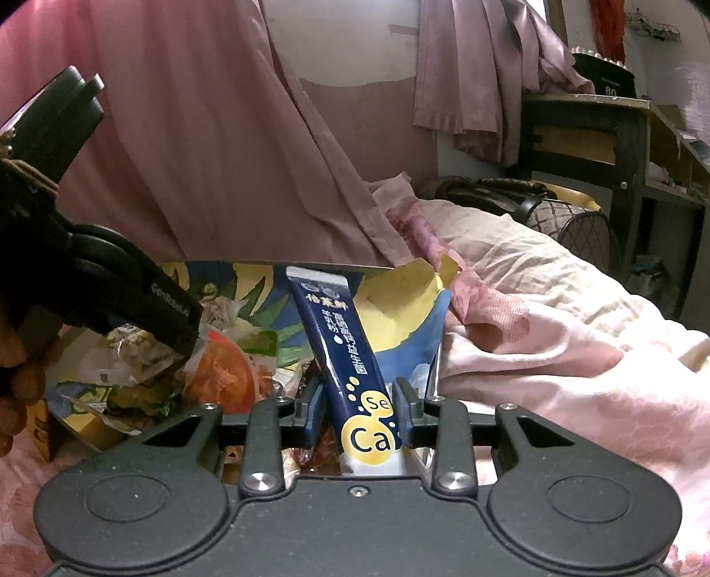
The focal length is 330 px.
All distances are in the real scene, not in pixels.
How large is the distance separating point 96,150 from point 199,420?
526mm

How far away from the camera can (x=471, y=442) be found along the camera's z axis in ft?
0.23

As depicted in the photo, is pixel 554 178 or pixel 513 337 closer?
pixel 513 337

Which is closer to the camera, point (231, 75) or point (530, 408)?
point (530, 408)

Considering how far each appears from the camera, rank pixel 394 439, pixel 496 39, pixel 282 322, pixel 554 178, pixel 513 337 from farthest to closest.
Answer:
1. pixel 554 178
2. pixel 496 39
3. pixel 282 322
4. pixel 513 337
5. pixel 394 439

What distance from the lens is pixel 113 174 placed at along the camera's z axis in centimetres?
37.6

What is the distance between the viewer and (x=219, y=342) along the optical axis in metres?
0.15

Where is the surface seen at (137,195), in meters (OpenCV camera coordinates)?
(-0.345, -0.173, 0.411)

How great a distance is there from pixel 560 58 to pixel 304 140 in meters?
0.54

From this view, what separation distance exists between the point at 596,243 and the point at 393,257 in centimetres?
30.8

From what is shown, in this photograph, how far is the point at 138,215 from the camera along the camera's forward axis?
42.0 cm

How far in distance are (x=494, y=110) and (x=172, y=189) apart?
582 mm

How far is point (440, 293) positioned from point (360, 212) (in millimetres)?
235

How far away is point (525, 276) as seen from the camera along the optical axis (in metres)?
0.28

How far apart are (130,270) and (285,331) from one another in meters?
0.19

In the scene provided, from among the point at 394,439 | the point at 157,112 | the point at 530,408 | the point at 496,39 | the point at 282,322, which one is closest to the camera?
the point at 394,439

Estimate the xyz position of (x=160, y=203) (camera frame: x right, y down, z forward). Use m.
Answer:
(-0.298, -0.155, 0.417)

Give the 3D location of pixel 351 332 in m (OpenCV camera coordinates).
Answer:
(-0.003, 0.011, 0.145)

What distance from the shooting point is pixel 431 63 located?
0.53 meters

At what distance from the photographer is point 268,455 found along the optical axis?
65mm

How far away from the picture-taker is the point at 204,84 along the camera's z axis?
0.39 metres

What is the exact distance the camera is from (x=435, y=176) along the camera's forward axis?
67.1 centimetres

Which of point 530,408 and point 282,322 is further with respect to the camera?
point 282,322
